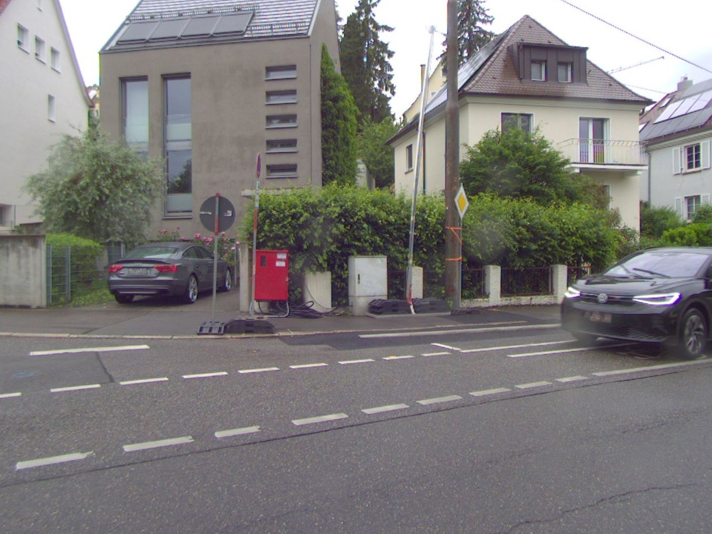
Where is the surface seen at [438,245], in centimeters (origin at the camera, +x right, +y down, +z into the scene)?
(197, -49, 1304)

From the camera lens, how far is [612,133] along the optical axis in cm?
2576

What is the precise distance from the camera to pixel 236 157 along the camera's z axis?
18.4 meters

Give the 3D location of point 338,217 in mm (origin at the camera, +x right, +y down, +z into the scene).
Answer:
(-386, -1035, 11584)

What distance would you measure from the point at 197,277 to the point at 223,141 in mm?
7778

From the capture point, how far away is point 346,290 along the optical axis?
11718mm

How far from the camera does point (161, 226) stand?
17269 mm

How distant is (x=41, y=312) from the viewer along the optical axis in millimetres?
9847

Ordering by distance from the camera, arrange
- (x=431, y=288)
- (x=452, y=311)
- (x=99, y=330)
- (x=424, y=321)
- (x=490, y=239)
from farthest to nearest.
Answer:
1. (x=490, y=239)
2. (x=431, y=288)
3. (x=452, y=311)
4. (x=424, y=321)
5. (x=99, y=330)

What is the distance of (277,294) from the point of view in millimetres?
10687

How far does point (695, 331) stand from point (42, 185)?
15327mm

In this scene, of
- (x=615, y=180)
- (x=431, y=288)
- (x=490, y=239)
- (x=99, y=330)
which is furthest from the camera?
(x=615, y=180)

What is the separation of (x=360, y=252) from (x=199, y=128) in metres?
9.98

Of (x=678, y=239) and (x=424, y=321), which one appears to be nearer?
(x=424, y=321)

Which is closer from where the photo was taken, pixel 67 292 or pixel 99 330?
pixel 99 330

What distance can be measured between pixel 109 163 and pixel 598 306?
12600mm

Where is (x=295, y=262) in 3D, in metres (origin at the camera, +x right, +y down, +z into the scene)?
(-1.26, -0.08, 10.97)

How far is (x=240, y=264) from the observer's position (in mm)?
11140

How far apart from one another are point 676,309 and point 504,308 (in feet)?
15.8

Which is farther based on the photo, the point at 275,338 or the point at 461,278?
the point at 461,278

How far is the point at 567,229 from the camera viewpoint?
15.3 meters

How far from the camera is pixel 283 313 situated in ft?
35.0

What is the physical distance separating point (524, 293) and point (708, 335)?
5.96 m
